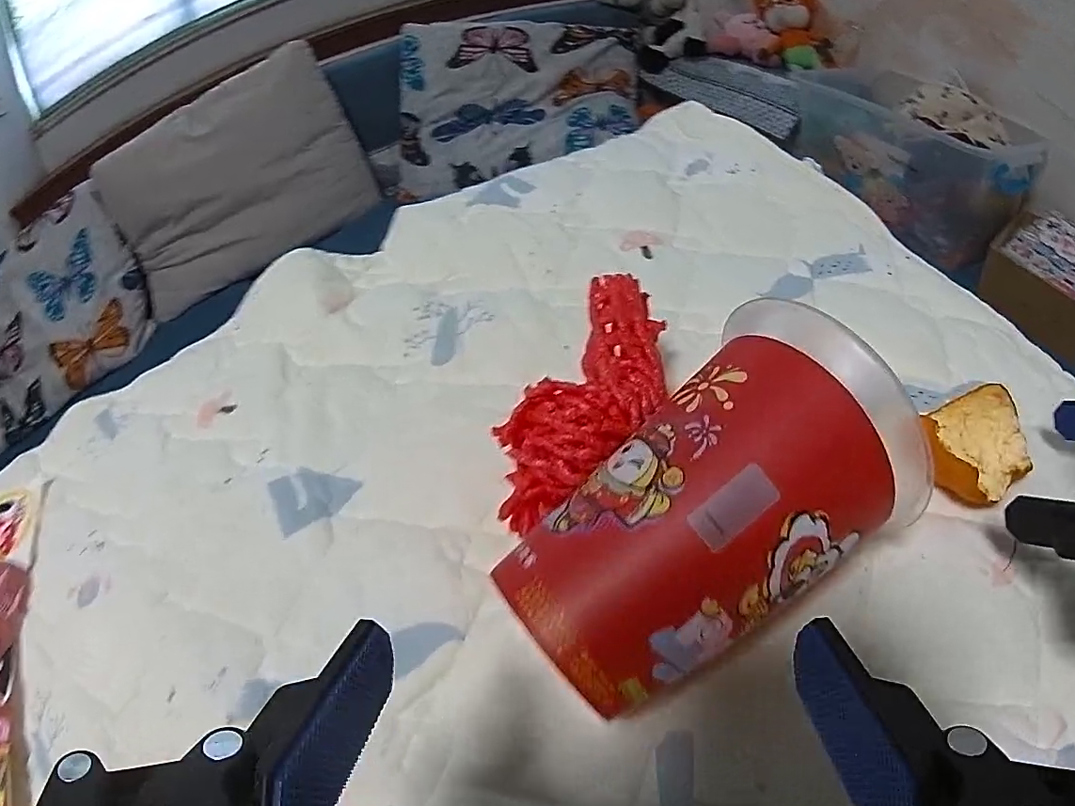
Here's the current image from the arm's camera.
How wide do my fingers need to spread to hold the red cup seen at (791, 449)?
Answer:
6.2 cm
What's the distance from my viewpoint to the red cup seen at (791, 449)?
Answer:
14.1 cm
